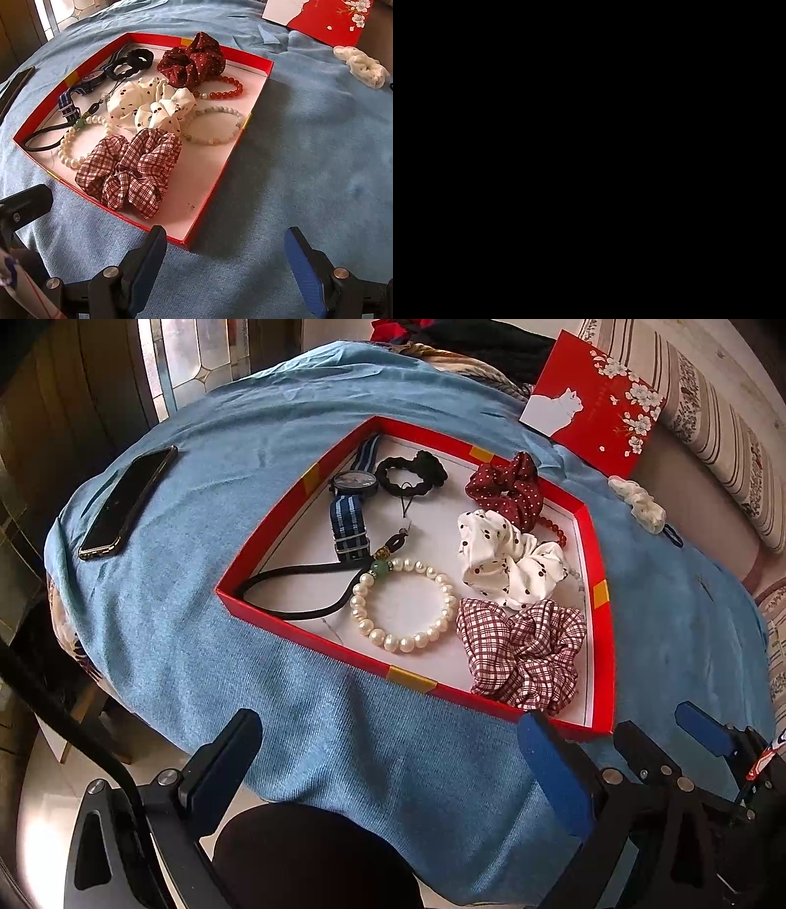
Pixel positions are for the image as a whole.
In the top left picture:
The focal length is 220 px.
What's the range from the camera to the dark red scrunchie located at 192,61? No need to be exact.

25 centimeters.

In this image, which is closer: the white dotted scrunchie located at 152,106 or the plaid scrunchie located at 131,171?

The plaid scrunchie.

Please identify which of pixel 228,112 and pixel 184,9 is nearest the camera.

Pixel 228,112.

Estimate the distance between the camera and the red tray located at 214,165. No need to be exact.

20 centimeters.

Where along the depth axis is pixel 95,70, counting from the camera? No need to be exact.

30 centimeters.

